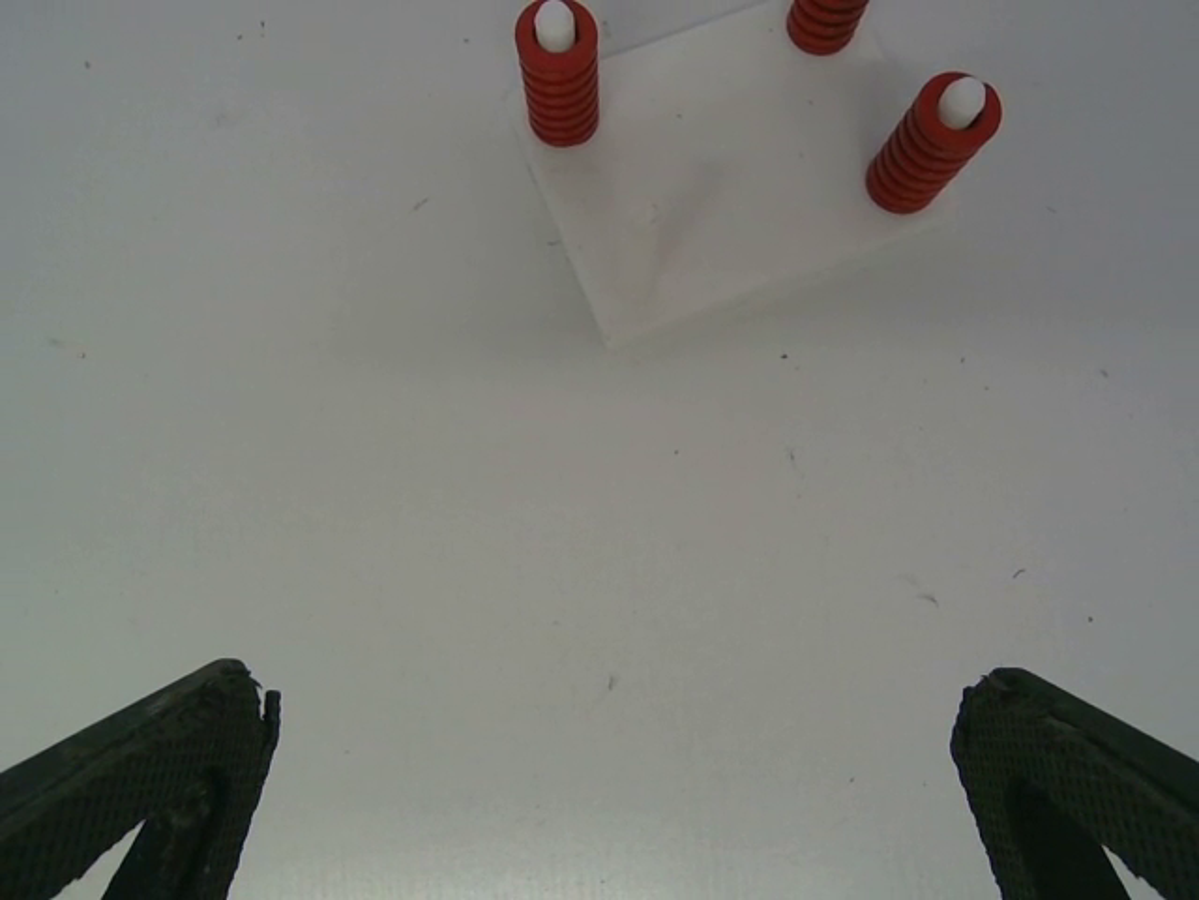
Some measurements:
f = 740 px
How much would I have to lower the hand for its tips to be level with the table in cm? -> Around 19.9 centimetres.
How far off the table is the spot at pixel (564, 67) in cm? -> Around 6.6 centimetres.
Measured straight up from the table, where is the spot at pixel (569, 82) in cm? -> Around 5.9 centimetres.
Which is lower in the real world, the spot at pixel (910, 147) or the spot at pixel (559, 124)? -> The spot at pixel (559, 124).
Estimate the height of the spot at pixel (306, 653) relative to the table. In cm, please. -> Around 0.0 centimetres.
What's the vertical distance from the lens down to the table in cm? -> Around 29.8 centimetres.
